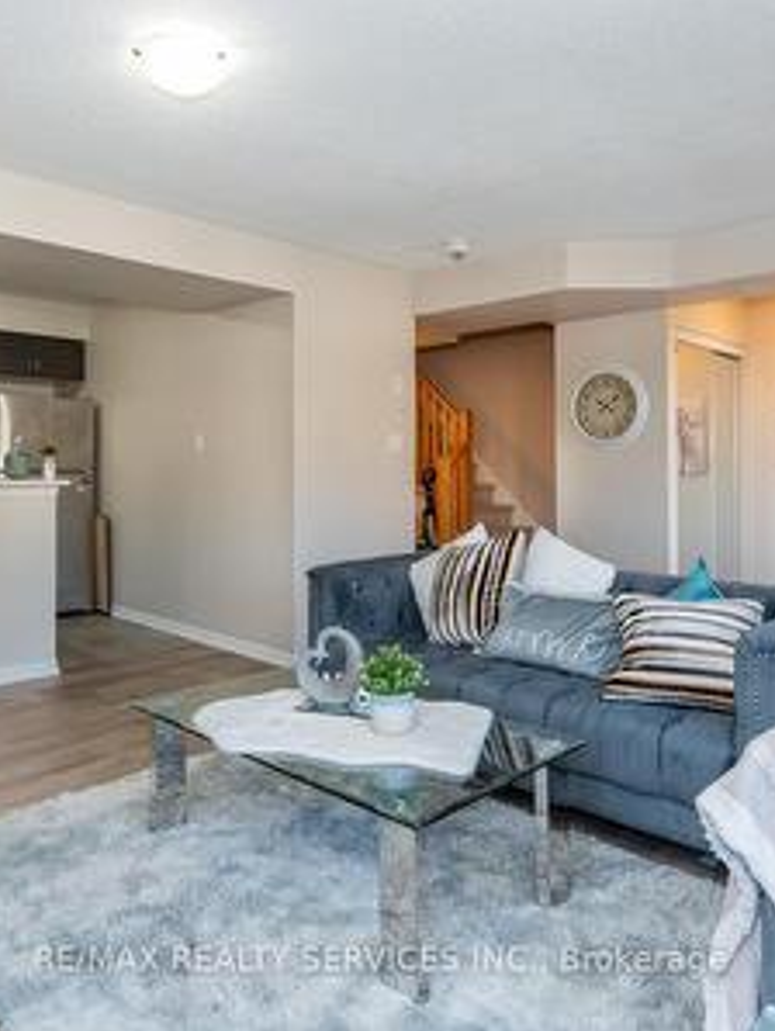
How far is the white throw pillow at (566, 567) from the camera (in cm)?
322.3
